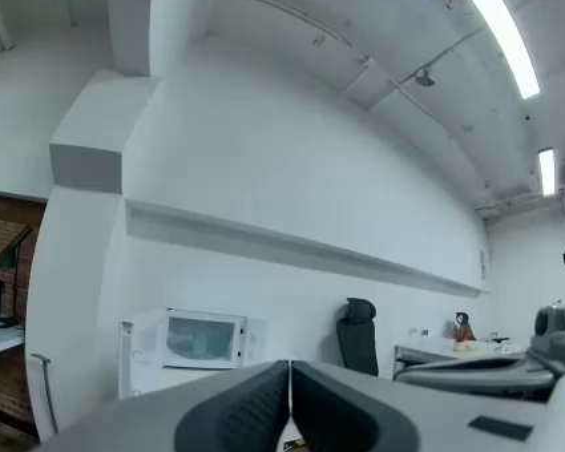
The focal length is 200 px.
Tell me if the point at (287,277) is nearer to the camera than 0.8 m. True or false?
False

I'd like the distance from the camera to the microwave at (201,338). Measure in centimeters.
Around 73.1 cm

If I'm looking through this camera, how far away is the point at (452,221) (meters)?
Around 2.260 m

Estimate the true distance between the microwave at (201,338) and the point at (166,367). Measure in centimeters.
Around 18.8 cm

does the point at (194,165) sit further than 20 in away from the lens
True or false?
True

